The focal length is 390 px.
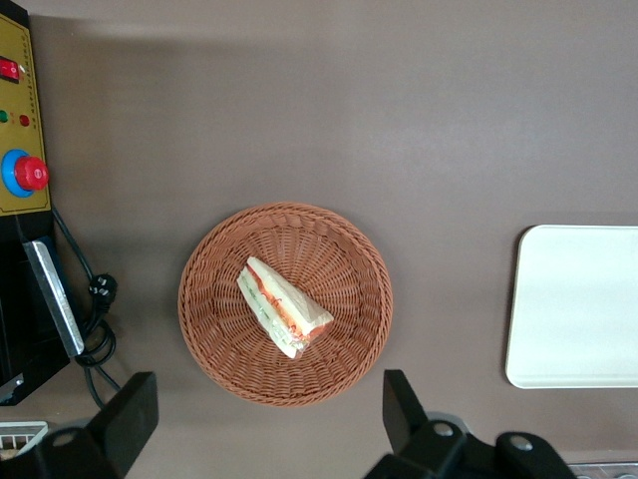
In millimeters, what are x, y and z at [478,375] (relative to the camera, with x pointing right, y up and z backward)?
(253, -212, -624)

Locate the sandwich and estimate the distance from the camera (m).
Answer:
[284,308], 0.486 m

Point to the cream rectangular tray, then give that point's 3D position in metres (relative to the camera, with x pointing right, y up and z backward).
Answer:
[578, 304], at (0.406, -0.095, -0.607)

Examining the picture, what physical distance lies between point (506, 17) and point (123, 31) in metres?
0.526

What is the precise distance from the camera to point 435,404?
0.630 m

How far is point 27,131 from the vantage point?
48.5 centimetres

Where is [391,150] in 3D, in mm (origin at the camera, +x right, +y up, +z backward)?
(100, 136, -557)

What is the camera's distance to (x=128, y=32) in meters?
0.517

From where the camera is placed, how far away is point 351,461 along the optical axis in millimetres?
641

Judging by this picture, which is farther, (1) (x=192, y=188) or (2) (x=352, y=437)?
(2) (x=352, y=437)

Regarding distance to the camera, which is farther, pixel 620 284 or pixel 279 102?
pixel 620 284

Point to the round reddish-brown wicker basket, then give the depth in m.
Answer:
(220, 340), 0.573 m

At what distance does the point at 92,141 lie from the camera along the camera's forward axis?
0.538 metres

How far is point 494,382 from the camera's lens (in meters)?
0.628

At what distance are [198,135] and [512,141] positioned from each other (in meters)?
0.453

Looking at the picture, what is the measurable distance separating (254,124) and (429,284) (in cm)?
35.1

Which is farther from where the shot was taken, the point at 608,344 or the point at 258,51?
the point at 608,344

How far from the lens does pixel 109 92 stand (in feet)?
1.733

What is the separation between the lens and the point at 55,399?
0.600 metres

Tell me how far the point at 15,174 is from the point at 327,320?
42.3 centimetres
